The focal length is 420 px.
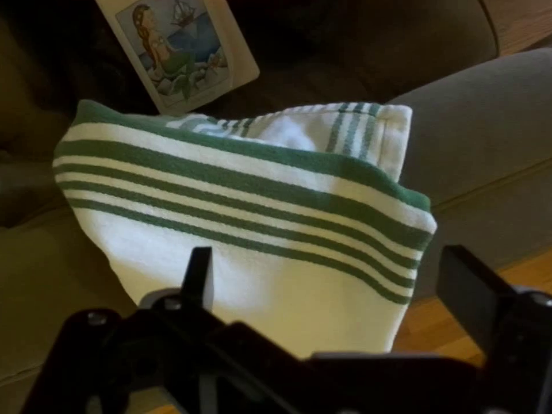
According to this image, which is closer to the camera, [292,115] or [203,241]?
[203,241]

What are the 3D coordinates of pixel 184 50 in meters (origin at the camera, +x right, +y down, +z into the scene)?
(-0.099, -0.169, 0.451)

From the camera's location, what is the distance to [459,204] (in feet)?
1.089

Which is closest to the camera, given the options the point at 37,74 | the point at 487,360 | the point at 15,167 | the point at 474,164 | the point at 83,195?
the point at 487,360

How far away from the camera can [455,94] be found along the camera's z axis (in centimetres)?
32.7

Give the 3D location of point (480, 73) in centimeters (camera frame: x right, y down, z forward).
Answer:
(15.7, -10.3, 33.7)

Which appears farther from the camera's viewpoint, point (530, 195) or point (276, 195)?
point (530, 195)

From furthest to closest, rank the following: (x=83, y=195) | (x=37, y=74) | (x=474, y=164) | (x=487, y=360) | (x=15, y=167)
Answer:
(x=37, y=74)
(x=15, y=167)
(x=474, y=164)
(x=83, y=195)
(x=487, y=360)

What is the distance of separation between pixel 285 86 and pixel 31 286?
1.267 feet

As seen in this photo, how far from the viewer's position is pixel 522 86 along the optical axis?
325 millimetres

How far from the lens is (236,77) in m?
0.462

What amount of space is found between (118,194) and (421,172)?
0.212 m

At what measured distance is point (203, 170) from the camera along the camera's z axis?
269mm

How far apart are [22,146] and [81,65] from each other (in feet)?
0.417

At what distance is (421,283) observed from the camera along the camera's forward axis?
1.102ft

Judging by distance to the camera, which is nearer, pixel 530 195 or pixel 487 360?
pixel 487 360

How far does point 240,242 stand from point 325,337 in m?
0.085

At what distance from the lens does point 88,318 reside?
103 millimetres

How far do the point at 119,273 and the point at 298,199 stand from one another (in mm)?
121

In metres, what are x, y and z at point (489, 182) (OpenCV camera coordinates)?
(0.159, -0.018, 0.328)

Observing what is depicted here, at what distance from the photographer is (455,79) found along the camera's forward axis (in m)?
0.340

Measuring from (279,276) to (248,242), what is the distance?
30 millimetres

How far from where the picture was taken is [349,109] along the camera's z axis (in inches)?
12.63
